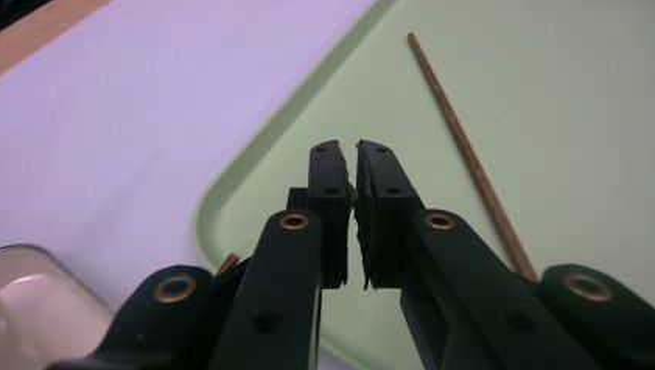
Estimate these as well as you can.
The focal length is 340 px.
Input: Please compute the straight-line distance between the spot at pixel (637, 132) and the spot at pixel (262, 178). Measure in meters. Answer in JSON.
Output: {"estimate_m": 0.212}
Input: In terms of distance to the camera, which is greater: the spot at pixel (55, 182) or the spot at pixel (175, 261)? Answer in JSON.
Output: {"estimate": "spot at pixel (55, 182)"}
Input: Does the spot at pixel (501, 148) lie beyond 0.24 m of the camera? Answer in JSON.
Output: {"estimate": false}
